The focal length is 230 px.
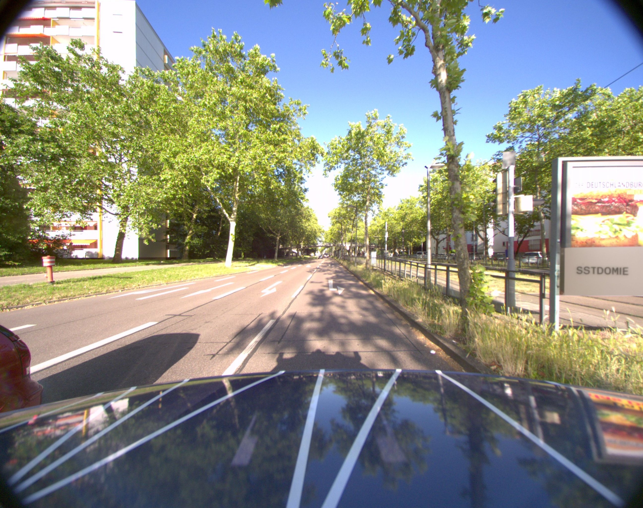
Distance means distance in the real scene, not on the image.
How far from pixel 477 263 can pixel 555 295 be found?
2173 cm

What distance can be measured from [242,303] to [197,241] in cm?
3249

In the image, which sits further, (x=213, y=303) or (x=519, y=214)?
(x=213, y=303)

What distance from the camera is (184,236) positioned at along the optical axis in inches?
1473

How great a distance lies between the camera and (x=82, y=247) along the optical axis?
35466 mm

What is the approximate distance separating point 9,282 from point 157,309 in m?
10.3

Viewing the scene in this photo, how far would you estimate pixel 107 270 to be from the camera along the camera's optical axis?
1704 centimetres

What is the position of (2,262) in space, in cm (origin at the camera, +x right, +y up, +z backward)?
(-1874, -32, -1320)

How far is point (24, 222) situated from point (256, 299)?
17.4m

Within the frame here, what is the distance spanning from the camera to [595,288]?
3151mm

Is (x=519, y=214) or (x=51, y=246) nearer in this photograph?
(x=519, y=214)

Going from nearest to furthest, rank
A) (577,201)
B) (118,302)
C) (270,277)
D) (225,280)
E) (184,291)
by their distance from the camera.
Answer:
(577,201)
(118,302)
(184,291)
(225,280)
(270,277)

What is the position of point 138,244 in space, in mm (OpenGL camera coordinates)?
(-28449, 1874, -34872)

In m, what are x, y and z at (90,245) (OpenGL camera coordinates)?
(-36.50, 1.65, -35.48)

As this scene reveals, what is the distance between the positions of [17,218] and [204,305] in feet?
54.2

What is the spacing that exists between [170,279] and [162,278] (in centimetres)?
55

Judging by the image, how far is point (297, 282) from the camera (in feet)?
45.2

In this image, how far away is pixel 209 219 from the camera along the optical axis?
37.4 meters

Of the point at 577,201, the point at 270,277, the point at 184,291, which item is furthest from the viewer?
the point at 270,277

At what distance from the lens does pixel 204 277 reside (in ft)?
54.1

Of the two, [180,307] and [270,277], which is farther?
[270,277]

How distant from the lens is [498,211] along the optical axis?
226 inches

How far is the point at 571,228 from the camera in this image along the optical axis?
3.14 m
